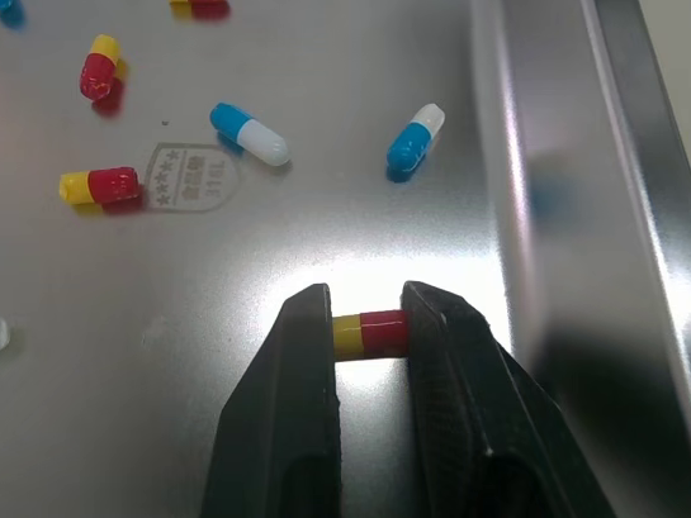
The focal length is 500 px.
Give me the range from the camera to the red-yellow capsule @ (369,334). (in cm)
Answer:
10.0 cm
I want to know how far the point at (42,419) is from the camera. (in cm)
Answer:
9.6 cm
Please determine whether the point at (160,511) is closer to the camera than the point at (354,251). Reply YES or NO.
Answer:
YES
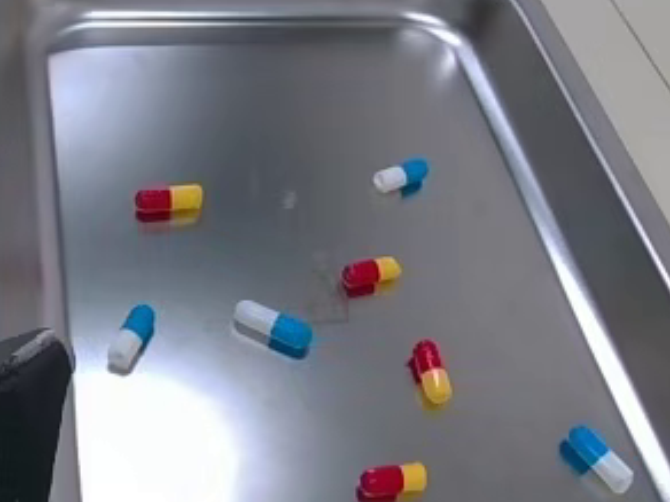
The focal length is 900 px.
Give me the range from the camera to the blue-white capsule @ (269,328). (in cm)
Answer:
25.2 cm
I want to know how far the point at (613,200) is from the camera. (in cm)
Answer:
28.6 cm
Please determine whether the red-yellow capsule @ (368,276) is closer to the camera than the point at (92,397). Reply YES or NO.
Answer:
NO
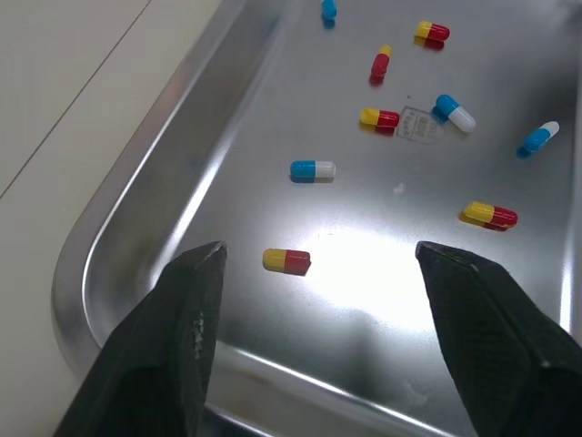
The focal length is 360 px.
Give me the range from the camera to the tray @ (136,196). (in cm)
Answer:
13.6 cm
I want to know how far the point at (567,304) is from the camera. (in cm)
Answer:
13.8 cm
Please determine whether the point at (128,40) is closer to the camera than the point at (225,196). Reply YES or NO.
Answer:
NO
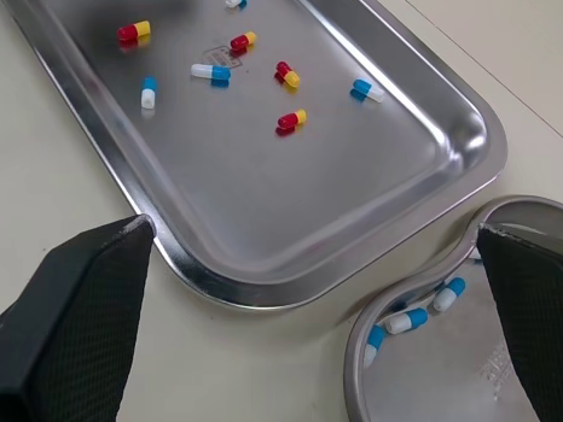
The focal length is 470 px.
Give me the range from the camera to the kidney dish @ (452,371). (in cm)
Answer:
20.9 cm
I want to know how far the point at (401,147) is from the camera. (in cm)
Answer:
27.9 cm
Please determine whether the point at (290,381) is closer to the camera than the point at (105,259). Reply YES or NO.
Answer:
NO
